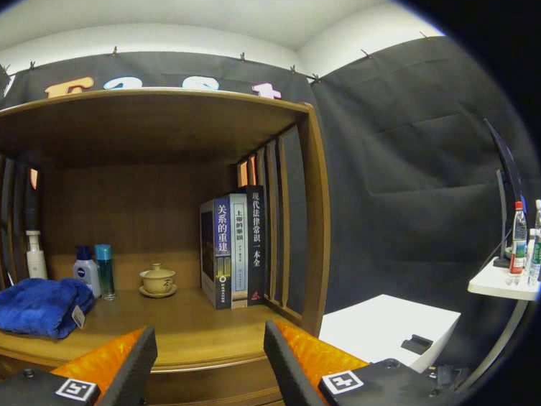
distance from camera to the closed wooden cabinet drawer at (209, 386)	22 centimetres
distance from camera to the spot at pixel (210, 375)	22 centimetres
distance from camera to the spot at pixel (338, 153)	133 centimetres
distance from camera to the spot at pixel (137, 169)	55 centimetres
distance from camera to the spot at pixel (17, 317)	14 centimetres
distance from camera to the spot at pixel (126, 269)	50 centimetres
